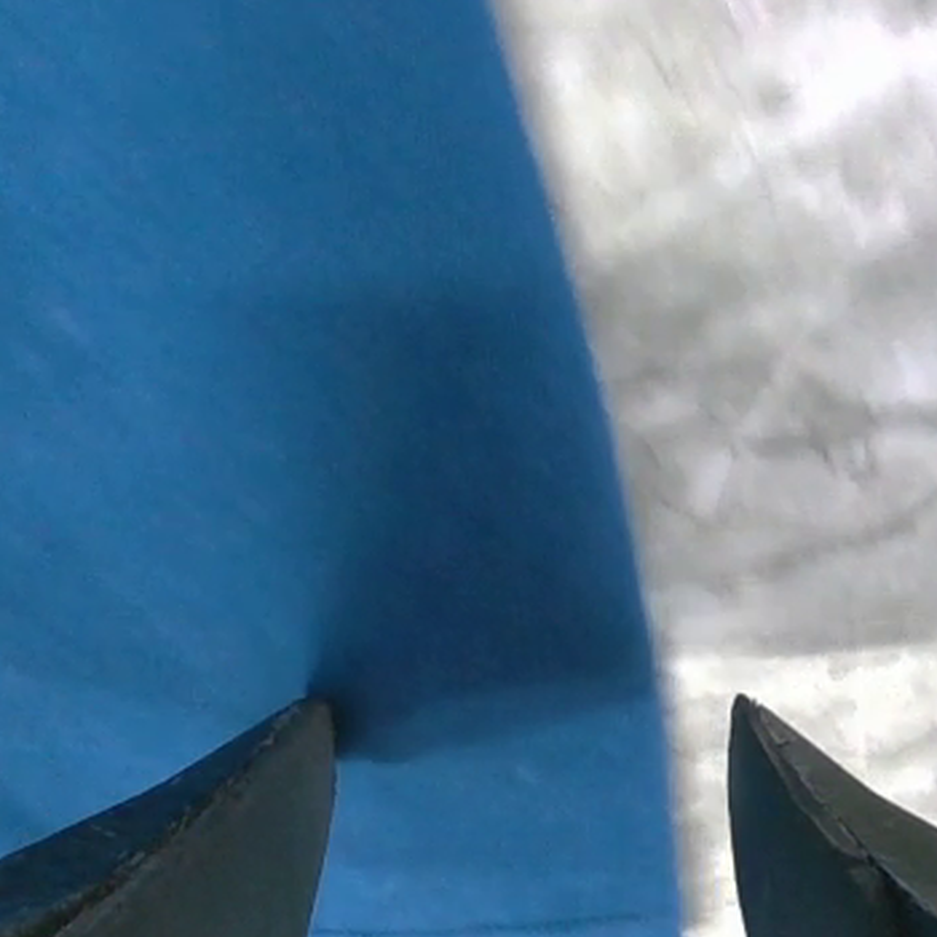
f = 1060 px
By how much should the gripper move forward to bring its tips level with the navy fabric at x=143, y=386?
Answer: About 1.8 cm.
How far is the navy fabric laterally from where the fingertips are?
Answer: Roughly 4.6 cm to the left.
